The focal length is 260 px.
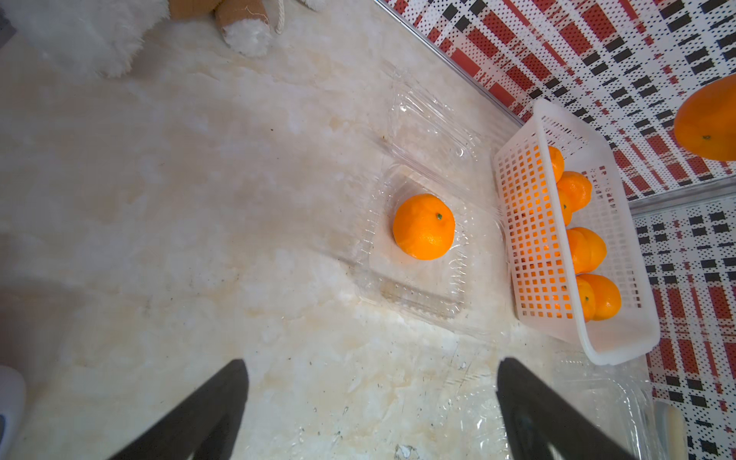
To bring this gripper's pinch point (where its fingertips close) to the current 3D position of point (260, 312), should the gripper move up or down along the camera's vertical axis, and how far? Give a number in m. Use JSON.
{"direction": "down", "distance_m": 0.021}

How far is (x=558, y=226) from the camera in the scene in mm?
333

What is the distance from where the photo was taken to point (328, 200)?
289 millimetres

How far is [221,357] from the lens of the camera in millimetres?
210

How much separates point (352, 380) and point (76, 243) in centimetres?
24.5

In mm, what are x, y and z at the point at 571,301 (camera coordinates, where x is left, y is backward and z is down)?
(-240, -310, 84)

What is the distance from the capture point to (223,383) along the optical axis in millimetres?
82

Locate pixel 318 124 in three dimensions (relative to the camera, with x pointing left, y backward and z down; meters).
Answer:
(0.063, -0.304, -0.114)

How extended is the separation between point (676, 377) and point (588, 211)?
18.35 inches

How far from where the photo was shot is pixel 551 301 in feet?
1.11

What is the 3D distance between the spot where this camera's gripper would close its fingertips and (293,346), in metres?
0.17

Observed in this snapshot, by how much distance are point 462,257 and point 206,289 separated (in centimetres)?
31.1

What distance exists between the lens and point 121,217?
7.82 inches

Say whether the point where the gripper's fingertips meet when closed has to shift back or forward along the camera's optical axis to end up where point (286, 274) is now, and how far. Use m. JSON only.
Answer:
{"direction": "forward", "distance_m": 0.154}

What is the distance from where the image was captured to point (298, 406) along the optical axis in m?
0.23

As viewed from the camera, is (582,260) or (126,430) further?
(582,260)

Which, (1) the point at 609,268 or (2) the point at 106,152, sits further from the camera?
(1) the point at 609,268

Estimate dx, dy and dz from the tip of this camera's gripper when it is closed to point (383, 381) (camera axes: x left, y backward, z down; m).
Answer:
(-0.013, -0.180, 0.103)

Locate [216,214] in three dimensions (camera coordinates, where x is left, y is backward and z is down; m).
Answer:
(0.139, -0.231, -0.010)

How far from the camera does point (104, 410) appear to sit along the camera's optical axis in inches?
6.80

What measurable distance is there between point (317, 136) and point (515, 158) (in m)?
0.31

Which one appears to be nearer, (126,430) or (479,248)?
(126,430)

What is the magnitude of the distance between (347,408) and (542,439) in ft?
0.71

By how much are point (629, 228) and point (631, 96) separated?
26.7 centimetres

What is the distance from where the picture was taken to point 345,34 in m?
0.36

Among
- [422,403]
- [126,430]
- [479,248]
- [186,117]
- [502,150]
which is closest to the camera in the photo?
[126,430]

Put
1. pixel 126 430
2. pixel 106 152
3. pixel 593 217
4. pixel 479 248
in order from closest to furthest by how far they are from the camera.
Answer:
pixel 126 430 → pixel 106 152 → pixel 479 248 → pixel 593 217
